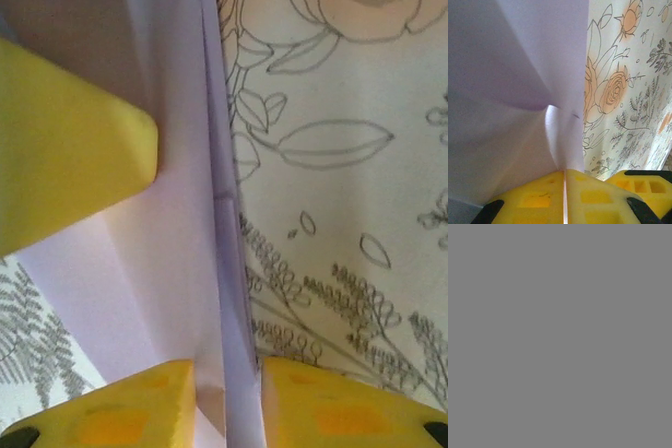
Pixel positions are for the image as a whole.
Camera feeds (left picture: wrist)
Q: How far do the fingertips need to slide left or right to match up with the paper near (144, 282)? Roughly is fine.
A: My estimate is 21 mm to the left.
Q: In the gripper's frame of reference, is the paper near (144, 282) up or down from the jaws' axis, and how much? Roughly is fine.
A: 11 mm up.
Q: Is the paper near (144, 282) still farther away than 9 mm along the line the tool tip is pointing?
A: Yes
